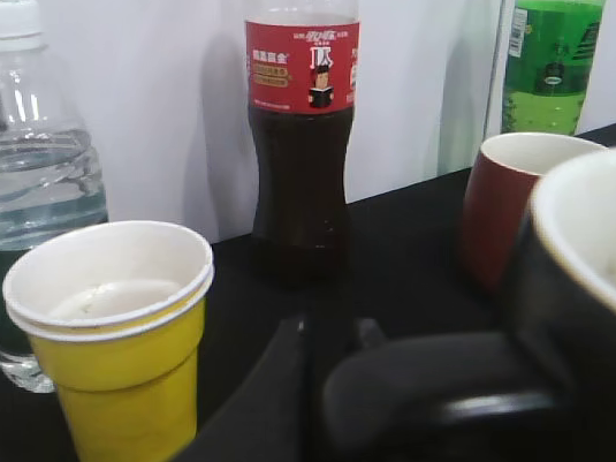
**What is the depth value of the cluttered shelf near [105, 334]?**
I can't tell, because I don't see any cluttered shelf.

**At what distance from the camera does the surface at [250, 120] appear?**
Maybe 12.6 inches.

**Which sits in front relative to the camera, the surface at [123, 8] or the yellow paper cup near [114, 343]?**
Pretty sure it's the yellow paper cup near [114, 343].

